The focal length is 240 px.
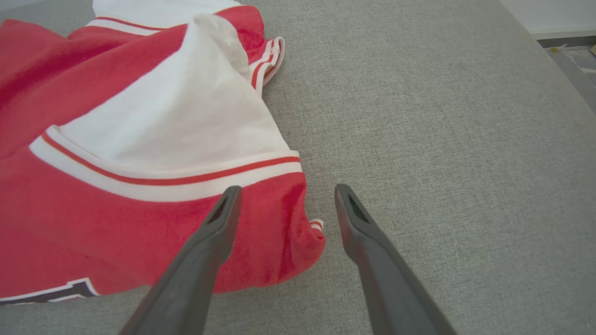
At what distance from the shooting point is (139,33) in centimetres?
19.7

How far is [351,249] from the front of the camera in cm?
8.6

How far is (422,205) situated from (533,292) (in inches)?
3.41

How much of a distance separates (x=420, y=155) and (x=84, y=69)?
249 millimetres

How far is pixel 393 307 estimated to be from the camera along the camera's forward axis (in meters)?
0.058

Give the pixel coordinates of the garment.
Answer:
(134, 115)

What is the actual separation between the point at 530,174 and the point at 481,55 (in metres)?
0.115

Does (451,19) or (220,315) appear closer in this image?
(220,315)

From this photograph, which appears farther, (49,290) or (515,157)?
(515,157)

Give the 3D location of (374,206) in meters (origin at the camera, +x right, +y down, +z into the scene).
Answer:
(0.049, 0.025, 0.149)

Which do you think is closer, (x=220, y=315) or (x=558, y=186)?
(x=220, y=315)

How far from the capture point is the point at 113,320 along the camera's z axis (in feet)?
0.394

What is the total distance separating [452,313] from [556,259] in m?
0.084

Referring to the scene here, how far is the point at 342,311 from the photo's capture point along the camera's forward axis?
0.127 meters

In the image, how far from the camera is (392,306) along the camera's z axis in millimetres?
59

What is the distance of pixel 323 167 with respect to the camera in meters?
0.157

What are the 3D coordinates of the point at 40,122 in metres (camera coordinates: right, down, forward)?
(-0.176, -0.031, 0.153)

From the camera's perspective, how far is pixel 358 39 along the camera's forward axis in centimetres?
21.1
